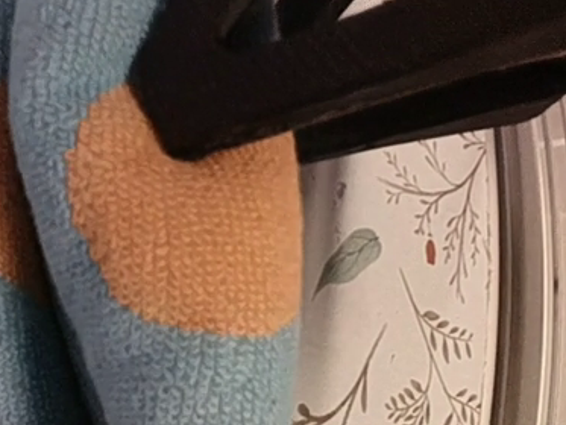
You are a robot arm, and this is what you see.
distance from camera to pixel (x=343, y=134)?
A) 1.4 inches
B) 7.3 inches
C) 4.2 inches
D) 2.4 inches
C
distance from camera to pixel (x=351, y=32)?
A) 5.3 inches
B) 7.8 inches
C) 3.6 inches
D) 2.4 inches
D
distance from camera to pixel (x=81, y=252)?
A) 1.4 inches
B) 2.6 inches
B
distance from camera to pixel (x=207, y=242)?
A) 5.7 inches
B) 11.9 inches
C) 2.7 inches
C
